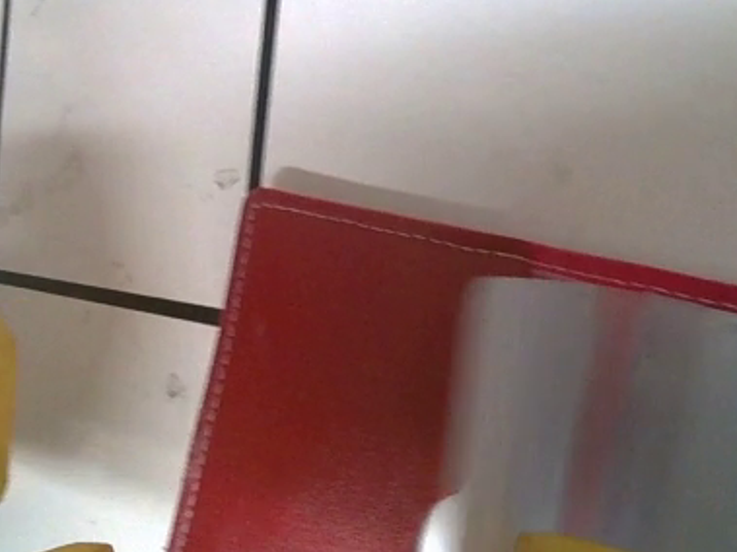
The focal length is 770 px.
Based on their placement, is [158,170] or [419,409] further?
[158,170]

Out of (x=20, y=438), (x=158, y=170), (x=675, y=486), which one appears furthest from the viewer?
(x=20, y=438)

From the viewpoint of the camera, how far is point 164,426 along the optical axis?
17.3 cm

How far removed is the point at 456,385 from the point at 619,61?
5.7cm

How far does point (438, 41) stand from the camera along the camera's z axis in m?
0.139

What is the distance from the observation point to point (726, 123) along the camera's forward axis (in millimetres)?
114

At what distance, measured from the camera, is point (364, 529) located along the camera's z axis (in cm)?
13.7

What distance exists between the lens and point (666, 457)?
4.56 inches

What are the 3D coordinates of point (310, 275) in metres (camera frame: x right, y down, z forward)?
(-0.011, 0.000, 0.144)

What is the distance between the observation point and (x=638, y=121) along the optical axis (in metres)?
0.120

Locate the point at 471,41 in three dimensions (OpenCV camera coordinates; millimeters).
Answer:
(17, -40, 136)

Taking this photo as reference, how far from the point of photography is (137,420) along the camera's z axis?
7.02 inches

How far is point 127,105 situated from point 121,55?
0.013 meters

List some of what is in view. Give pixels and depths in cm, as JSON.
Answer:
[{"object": "card holder", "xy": [337, 465], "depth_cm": 14.0}]

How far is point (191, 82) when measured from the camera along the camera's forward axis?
171mm

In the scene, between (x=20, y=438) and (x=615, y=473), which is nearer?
(x=615, y=473)

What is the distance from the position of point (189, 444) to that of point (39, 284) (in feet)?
0.232
